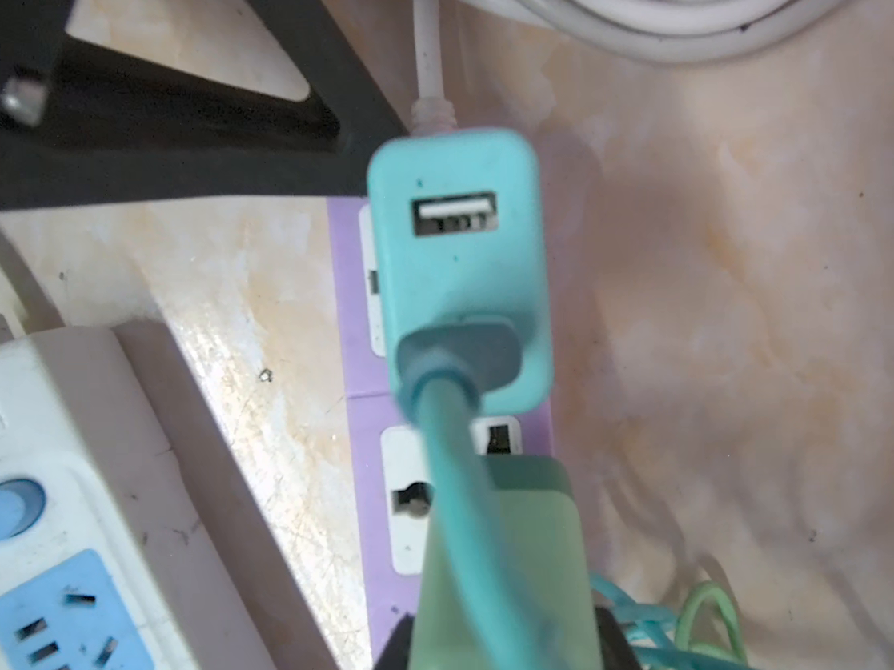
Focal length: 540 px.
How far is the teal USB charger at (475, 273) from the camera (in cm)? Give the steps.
Physical size ≈ 2.5 cm
Edge pixels: (380, 282), (546, 267)
Size in the image = √((546 − 380)² + (282 − 267)²) = 167 px
Depth = focal length × physical size / size in the image = 540 × 2.5 / 167 = 8.1 cm
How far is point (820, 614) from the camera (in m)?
0.160
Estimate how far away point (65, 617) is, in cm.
13.4
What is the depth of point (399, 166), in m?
0.078
